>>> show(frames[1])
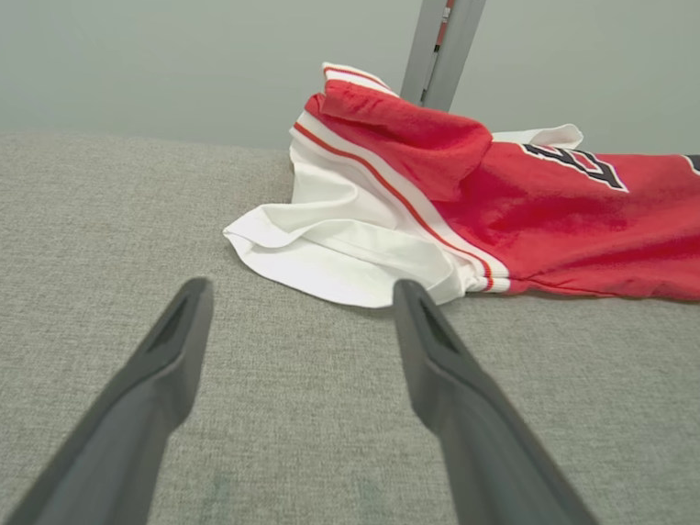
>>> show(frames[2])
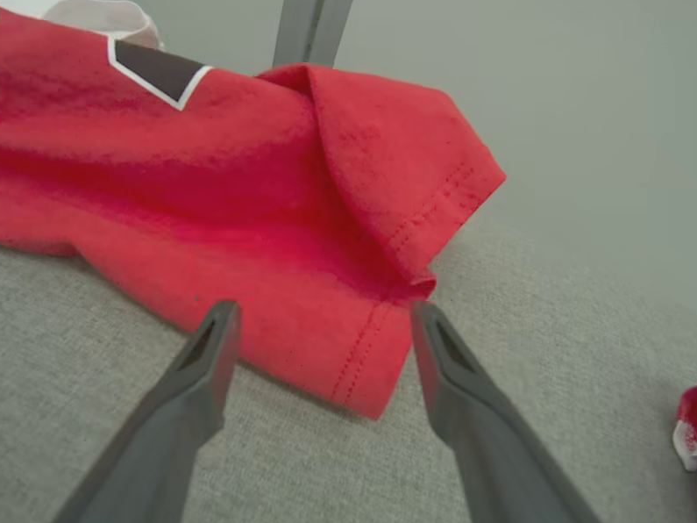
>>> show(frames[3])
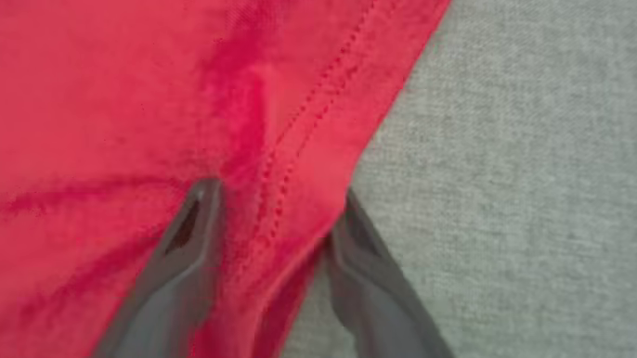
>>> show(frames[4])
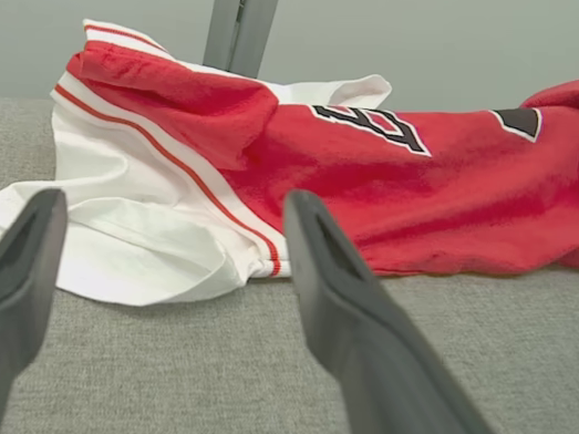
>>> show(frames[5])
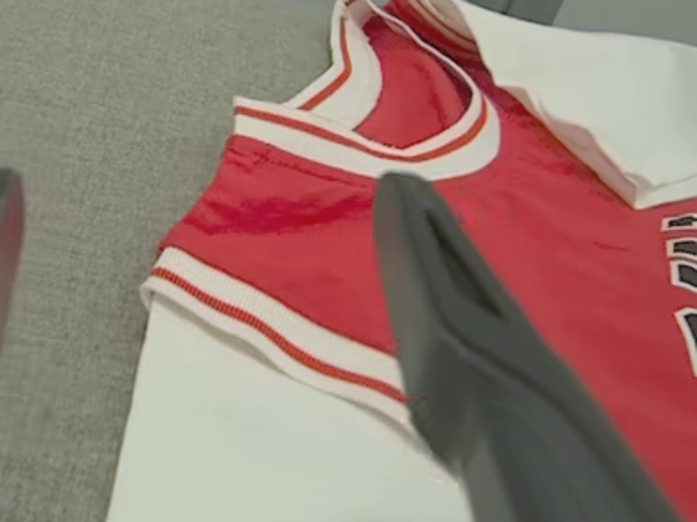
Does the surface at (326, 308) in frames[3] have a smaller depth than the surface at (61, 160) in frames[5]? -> yes
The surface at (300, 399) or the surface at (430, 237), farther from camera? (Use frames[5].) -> surface at (300, 399)
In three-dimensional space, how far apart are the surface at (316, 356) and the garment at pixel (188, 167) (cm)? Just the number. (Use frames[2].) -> 8.9
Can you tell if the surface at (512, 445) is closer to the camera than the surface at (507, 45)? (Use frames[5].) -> yes
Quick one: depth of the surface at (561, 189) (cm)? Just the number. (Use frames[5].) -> 31.7
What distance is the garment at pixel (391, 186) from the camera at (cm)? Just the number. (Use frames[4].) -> 29.0
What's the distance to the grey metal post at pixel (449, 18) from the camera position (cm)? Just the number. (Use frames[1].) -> 59.4
